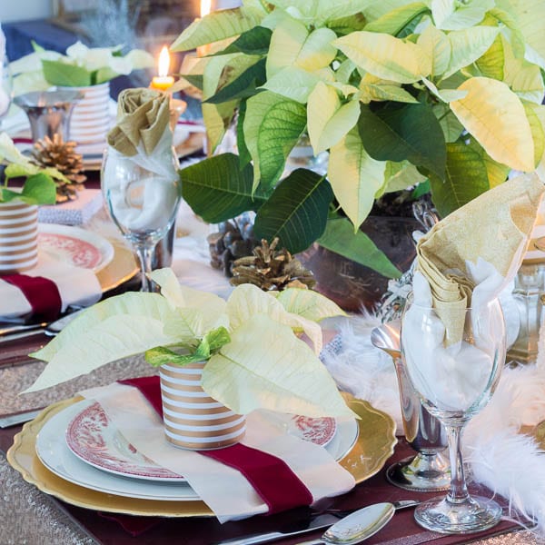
Input: What is the Euclidean distance between the wine glass at 455,395 and the spot at pixel 290,95, in feet? Just the number.
Output: 1.5
Input: Report the depth value at the red and white transferware plate at 140,466. Measure in feet. Just the number.
Output: 4.5
Input: quick q: the wine glass at 455,395 under 6 feet from the cam?
Output: yes
Input: Range to the stacked plate at 137,473, in feet? Just the number.
Output: 4.4
Input: Roughly how much farther back than the white dinner plate at 125,484 is the spot at pixel 499,146, in feet? Just the number.
Output: 0.8
Input: Length of the straight line joining the gold charger plate at 94,500 and the white folded napkin at 211,470, in feet? Just the number.
Output: 0.3
Input: what's the real distance the stacked plate at 137,473 to the spot at pixel 253,450
Measure in feet. Just the number.
Output: 0.3
Input: From the white dinner plate at 125,484, how far is the spot at pixel 139,168, in feet? Just the number.
Output: 1.5
